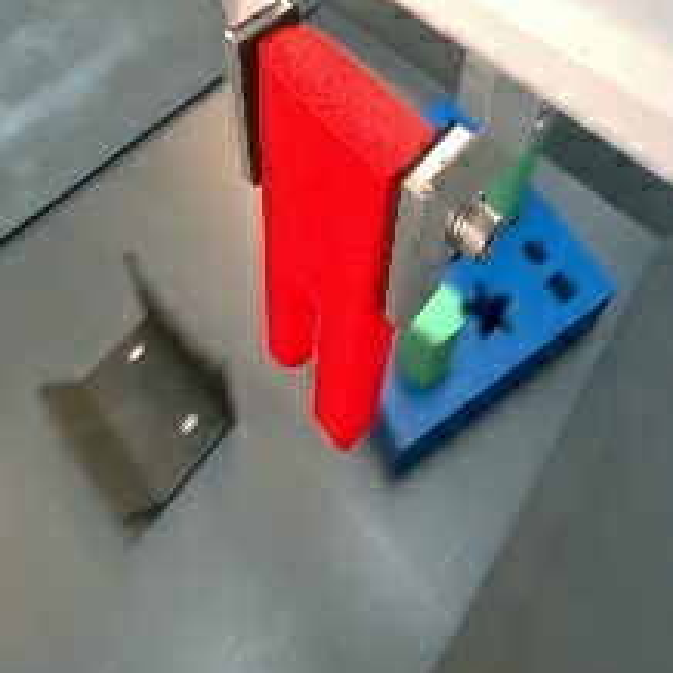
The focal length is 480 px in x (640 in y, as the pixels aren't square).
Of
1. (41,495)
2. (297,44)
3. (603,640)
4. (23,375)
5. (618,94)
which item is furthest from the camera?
(23,375)

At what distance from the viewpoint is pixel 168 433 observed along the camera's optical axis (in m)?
0.397

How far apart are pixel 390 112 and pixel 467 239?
3.0cm

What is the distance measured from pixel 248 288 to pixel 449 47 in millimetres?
336

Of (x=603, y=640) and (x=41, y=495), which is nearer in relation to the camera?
(x=603, y=640)

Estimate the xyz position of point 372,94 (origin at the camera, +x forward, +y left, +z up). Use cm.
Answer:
(11.6, -0.9, 4.4)

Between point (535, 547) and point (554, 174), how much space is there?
33.7 cm

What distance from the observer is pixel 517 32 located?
0.235 feet

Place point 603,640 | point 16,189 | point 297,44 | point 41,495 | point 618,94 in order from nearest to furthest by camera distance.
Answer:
point 618,94
point 297,44
point 603,640
point 41,495
point 16,189

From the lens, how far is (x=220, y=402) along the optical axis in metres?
0.390

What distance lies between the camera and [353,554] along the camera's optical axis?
37.4 centimetres

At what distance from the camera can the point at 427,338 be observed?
33.9cm

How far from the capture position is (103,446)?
0.373 m

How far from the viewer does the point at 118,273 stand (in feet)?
1.542

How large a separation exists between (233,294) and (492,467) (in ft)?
0.860

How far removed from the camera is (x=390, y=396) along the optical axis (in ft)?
1.225

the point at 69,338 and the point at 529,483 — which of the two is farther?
the point at 69,338

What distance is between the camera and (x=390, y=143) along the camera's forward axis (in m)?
0.106

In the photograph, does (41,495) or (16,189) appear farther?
(16,189)

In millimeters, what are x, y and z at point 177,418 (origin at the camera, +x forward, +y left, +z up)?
(403, 135, -52)

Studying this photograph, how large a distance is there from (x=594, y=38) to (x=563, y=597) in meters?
0.318

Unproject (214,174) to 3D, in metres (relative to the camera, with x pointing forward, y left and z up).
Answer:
(0.531, 0.137, 0.137)

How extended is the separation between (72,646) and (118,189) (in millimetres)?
344
